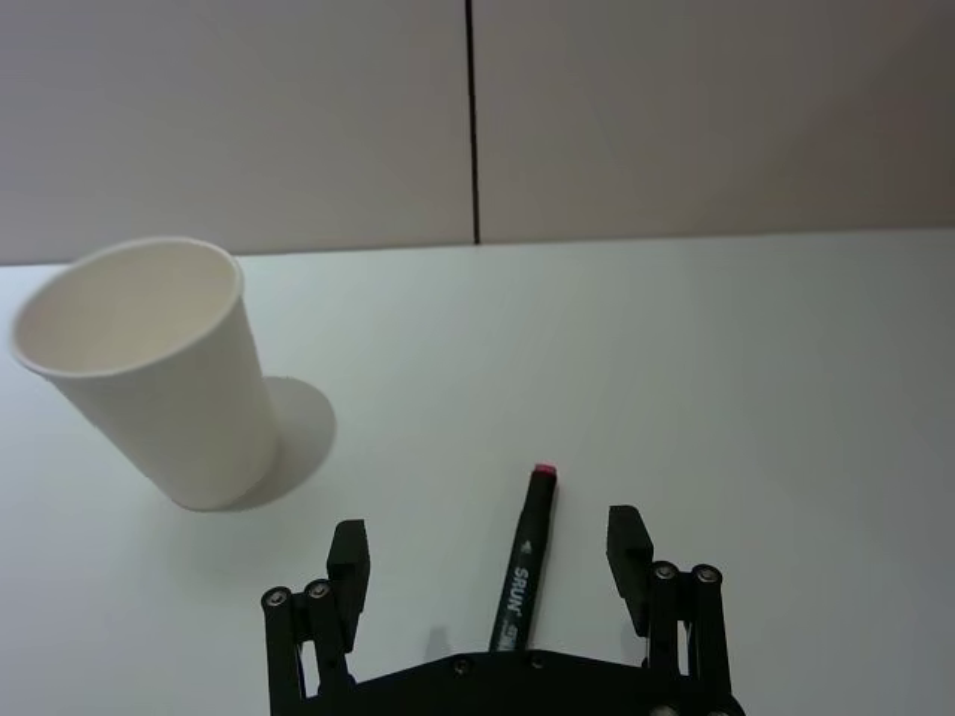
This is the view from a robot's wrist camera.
- the white paper cup, width
A rough figure will do.
- I'd put it at 125 mm.
- Work out how far the white paper cup is from the camera's viewpoint. A rough figure will do.
- 230 mm from the camera.
